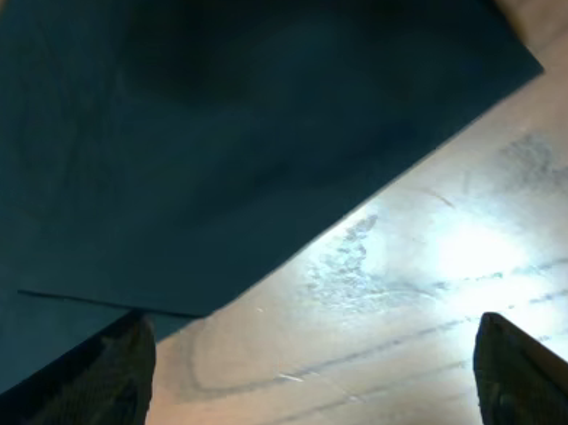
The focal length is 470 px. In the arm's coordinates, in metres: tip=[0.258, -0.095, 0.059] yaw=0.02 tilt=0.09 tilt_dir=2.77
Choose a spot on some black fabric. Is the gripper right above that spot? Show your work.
Black fabric: at (234, 61)
Going straight down, the gripper lands at: (334, 197)
Offset right in the image ~ -0.032 m
Offset up in the image ~ 0.046 m
Image right, in the arm's axes = (cos(yaw), sin(yaw)) = (cos(0.02), sin(0.02)) = (1.000, 0.020)
Image up, in the arm's axes = (-sin(yaw), cos(yaw)) = (-0.020, 1.000)
Move = offset right * image right + offset up * image up = -0.032 * (1.000, 0.020) + 0.046 * (-0.020, 1.000) = (-0.033, 0.045) m
Goal = tip + move = (0.258, -0.095) + (-0.033, 0.045) = (0.225, -0.050) m
Length of the move = sqrt((-0.033)**2 + 0.045**2) = 0.056 m
Lined up (within 0.02 m)? 0.056 >= 0.02, so no
